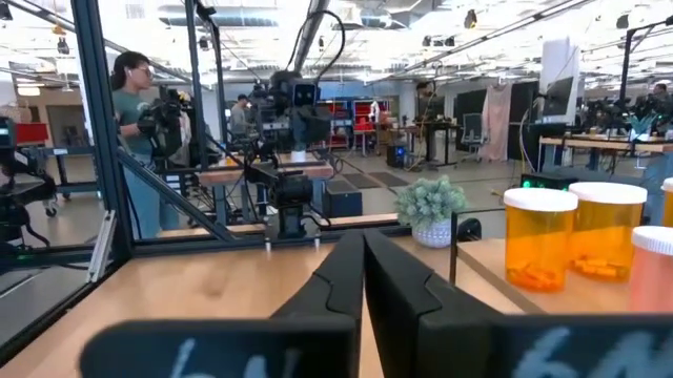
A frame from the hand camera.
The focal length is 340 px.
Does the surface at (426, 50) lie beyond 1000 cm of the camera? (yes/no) No.
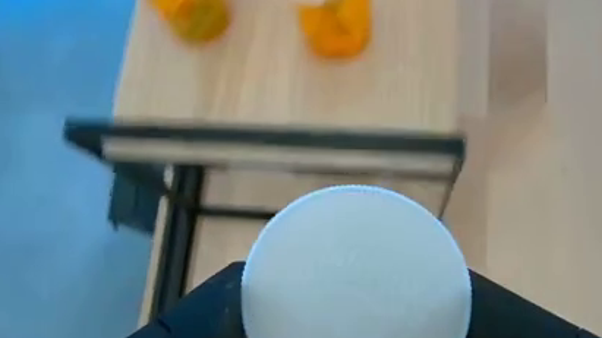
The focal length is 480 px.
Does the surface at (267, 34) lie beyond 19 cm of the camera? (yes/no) Yes.
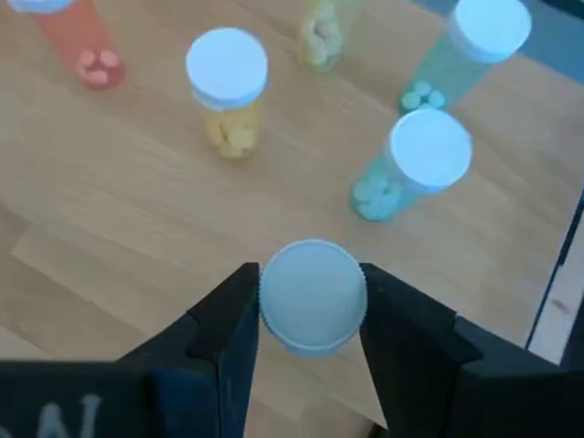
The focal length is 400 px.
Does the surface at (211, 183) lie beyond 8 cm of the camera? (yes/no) Yes.
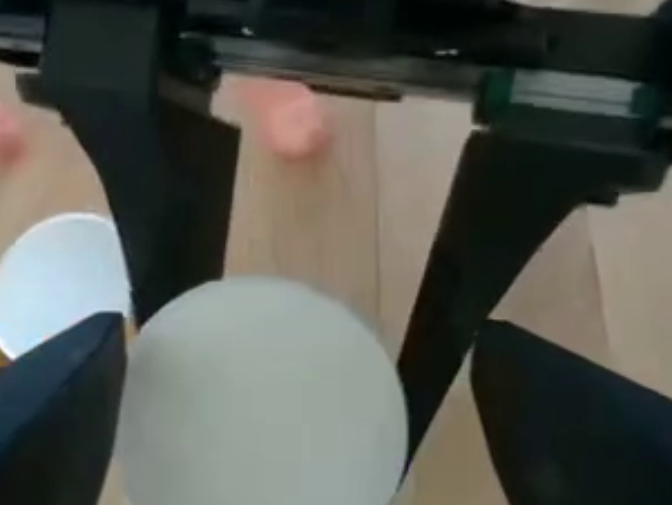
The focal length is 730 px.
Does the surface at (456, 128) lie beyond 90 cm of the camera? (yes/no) No.
